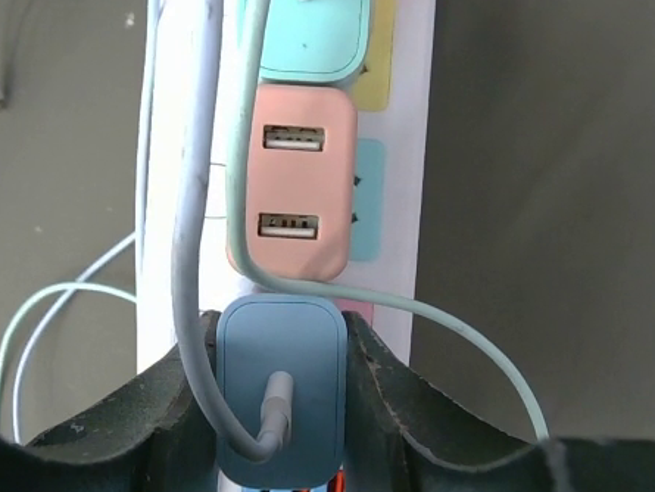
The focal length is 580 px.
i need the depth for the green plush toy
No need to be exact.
This photo doesn't show any green plush toy.
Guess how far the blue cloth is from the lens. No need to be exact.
I can't find the blue cloth in this picture.
Give the pixel coordinates of the blue-grey plug.
(281, 383)
Find the pink USB charger. Give the pixel, then the depth in millimetres.
(296, 184), 118 mm
At which pixel can you see the teal charger, and how far away, in millimetres?
(321, 34), 121 mm
